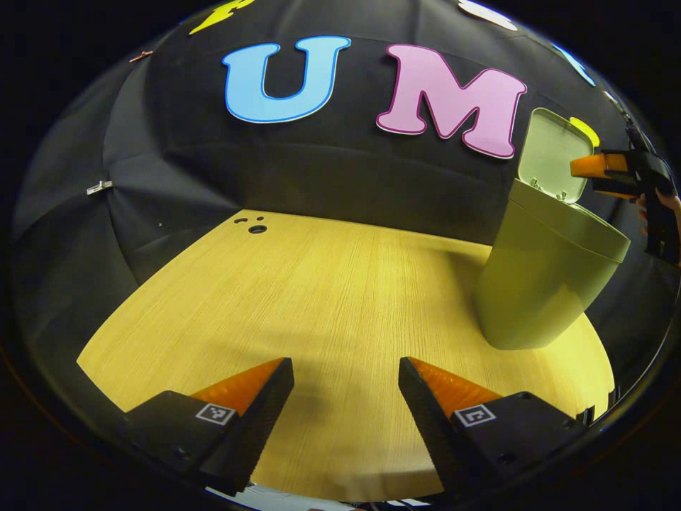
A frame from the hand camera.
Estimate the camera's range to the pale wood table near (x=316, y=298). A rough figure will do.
About 40 cm.
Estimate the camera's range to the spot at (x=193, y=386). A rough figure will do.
About 20 cm.
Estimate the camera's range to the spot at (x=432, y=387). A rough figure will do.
About 10 cm.
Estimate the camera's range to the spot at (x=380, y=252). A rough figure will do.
About 56 cm.
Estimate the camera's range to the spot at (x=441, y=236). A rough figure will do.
About 63 cm.
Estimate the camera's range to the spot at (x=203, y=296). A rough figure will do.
About 36 cm.
